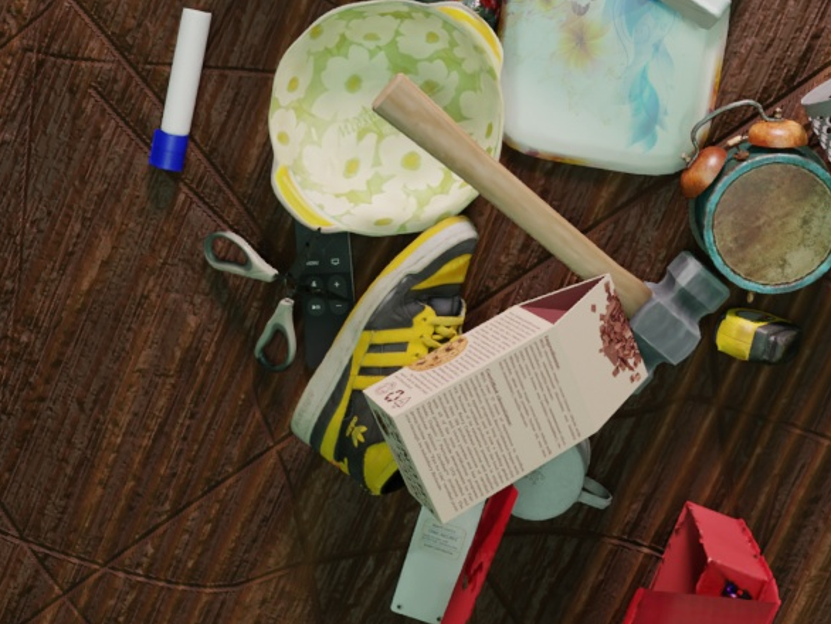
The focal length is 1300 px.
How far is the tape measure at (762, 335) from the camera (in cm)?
106.0
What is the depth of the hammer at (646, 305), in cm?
102.7
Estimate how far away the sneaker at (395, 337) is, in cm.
104.2
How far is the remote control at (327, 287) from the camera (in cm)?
110.1
